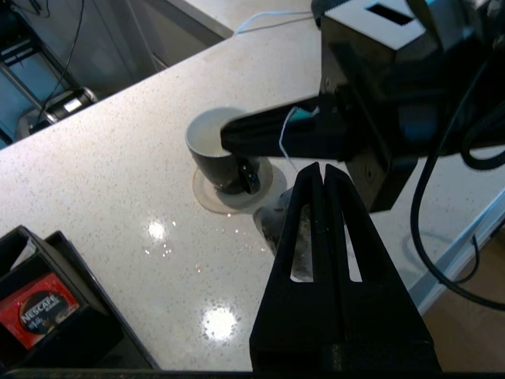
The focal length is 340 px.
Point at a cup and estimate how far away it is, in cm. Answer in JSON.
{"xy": [228, 169], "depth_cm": 42.3}
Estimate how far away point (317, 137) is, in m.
0.211
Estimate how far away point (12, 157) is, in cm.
54.7
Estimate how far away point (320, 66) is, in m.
0.647
